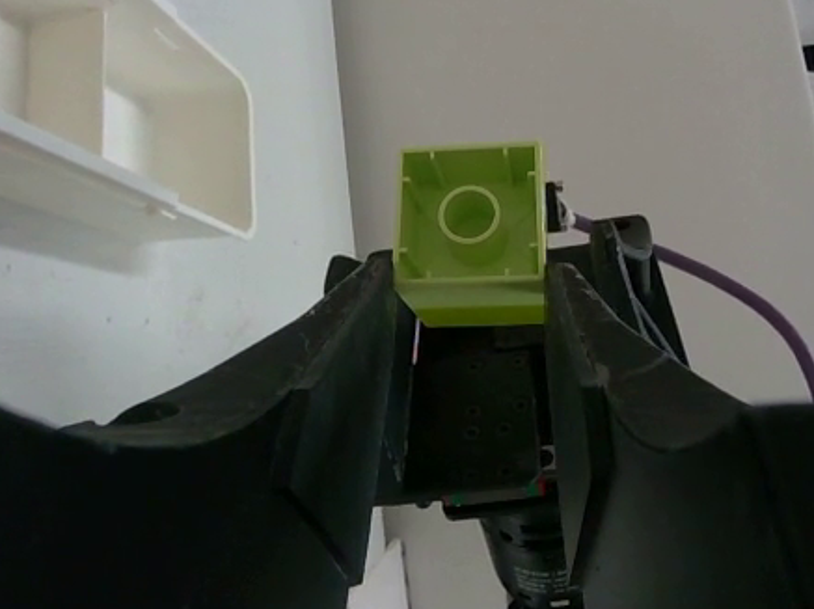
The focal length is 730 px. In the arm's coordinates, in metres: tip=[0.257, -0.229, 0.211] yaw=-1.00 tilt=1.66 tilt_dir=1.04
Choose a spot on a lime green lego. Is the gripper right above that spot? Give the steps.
Lime green lego: at (470, 215)
Where the gripper would land: (480, 275)
Offset right in the picture ≈ -0.006 m
Offset up in the picture ≈ 0.018 m
Picture right, in the arm's axes = (cos(yaw), sin(yaw)) = (cos(-1.00), sin(-1.00)) = (0.540, -0.841)
Picture up, in the arm's axes = (-sin(yaw), cos(yaw)) = (0.841, 0.540)
Move = offset right * picture right + offset up * picture up = -0.006 * (0.540, -0.841) + 0.018 * (0.841, 0.540) = (0.012, 0.015) m
New position = tip + move = (0.257, -0.229) + (0.012, 0.015) = (0.269, -0.214) m
Distance to move = sqrt(0.012^2 + 0.015^2) = 0.019 m
Lined up (within 0.02 m)? 0.019 < 0.02, so yes
